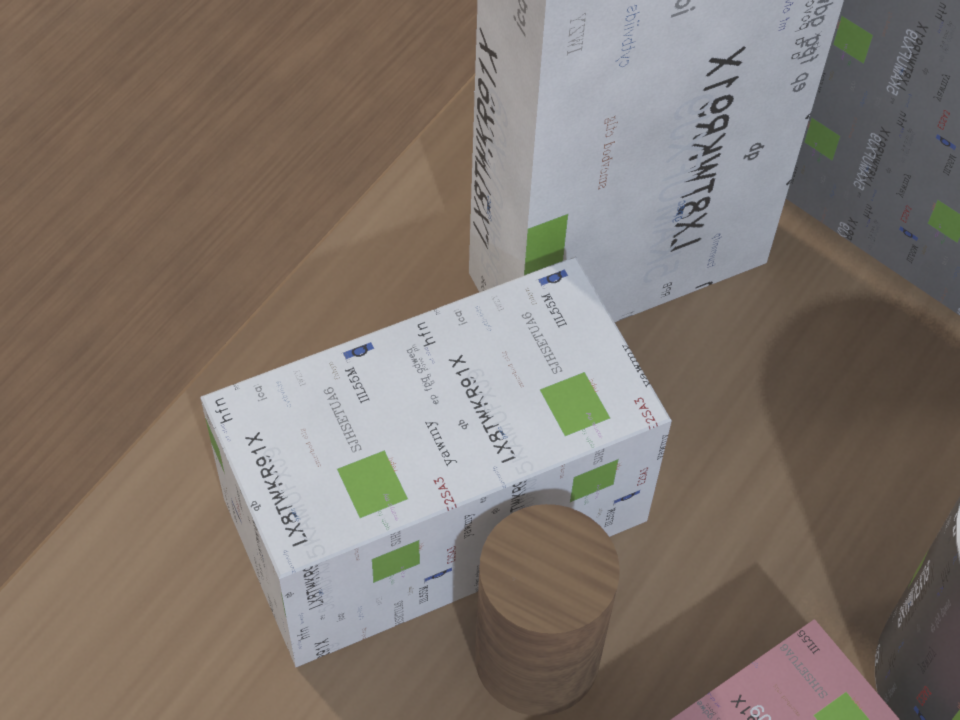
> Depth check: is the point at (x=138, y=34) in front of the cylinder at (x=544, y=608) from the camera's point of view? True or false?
False.
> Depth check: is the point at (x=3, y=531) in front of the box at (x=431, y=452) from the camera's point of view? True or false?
False.
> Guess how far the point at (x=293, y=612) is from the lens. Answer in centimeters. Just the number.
52.3
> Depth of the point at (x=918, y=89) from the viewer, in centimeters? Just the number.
56.8
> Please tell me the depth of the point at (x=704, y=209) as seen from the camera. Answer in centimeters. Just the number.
58.9
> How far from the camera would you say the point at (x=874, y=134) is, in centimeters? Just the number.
59.8
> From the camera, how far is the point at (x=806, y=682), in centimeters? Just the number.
52.4
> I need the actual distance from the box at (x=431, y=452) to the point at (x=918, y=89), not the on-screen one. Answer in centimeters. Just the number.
19.9
